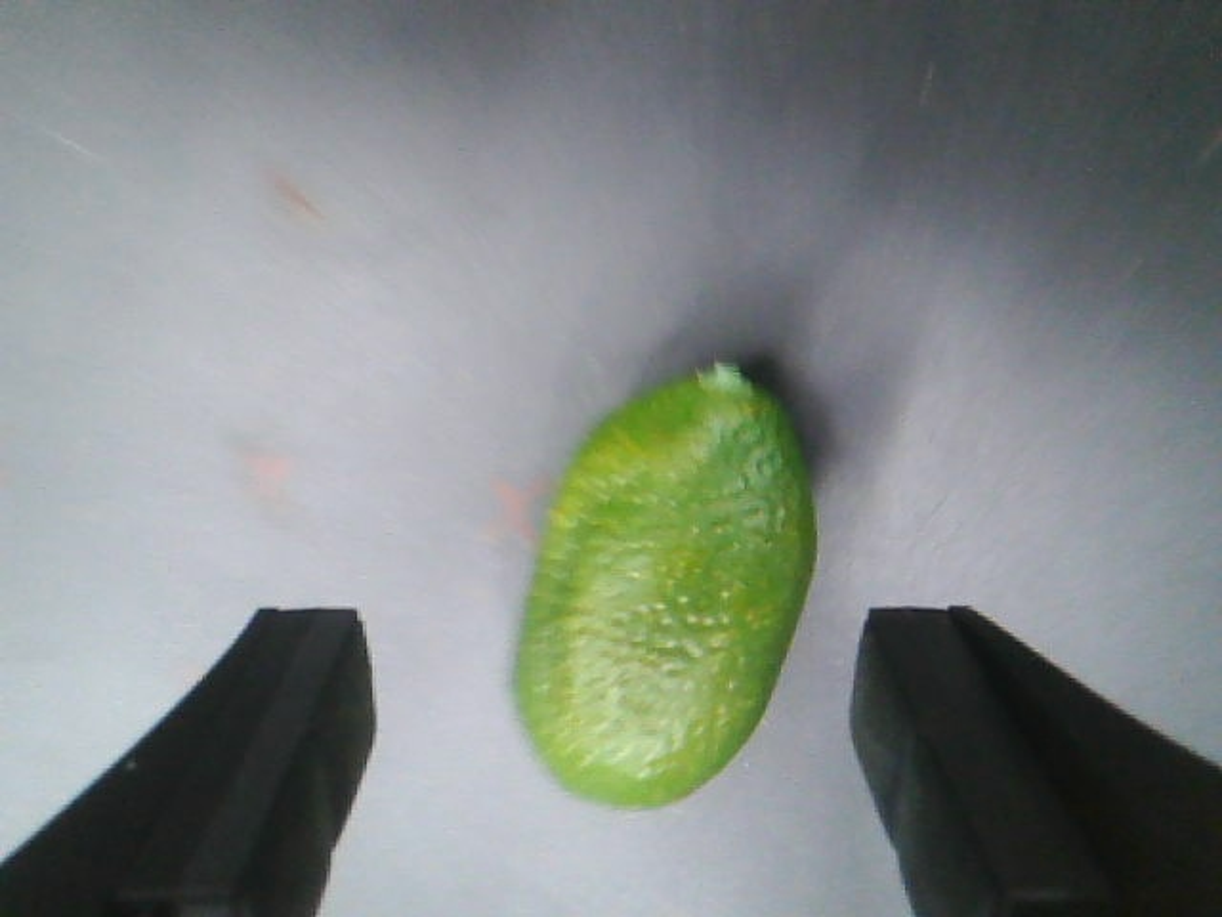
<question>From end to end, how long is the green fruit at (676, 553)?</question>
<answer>8.0 centimetres</answer>
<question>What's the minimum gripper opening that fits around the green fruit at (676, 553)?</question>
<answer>4.8 centimetres</answer>
